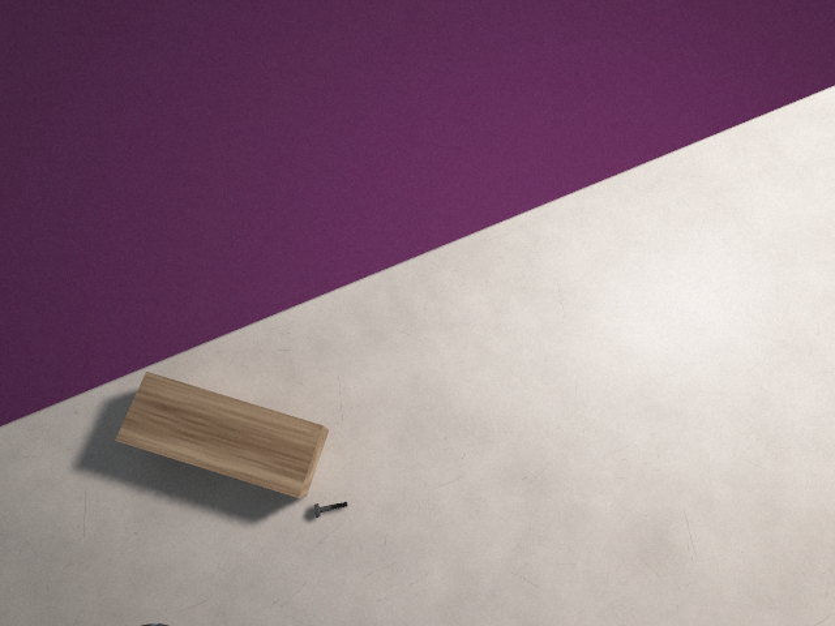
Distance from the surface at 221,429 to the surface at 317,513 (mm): 92
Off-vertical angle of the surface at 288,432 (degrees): 90
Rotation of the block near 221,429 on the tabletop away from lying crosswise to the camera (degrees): 16
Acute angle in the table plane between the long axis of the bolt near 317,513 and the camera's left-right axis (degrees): 12
